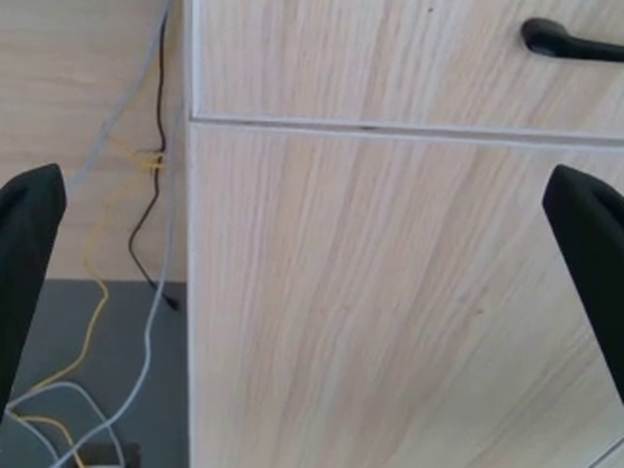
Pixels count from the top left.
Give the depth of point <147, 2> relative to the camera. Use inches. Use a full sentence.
In camera coordinates, point <147, 2> has a depth of 29.3 inches.
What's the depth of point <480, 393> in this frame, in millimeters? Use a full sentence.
Point <480, 393> lies at roughly 637 millimeters from the camera.
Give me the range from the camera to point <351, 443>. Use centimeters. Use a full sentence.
The estimated depth of point <351, 443> from the camera is 70.9 centimeters.
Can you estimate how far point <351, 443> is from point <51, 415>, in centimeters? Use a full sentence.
Going straight from point <51, 415> to point <351, 443> covers 54.9 centimeters.
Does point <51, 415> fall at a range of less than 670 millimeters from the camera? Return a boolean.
False
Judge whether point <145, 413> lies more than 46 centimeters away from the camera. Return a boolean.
True
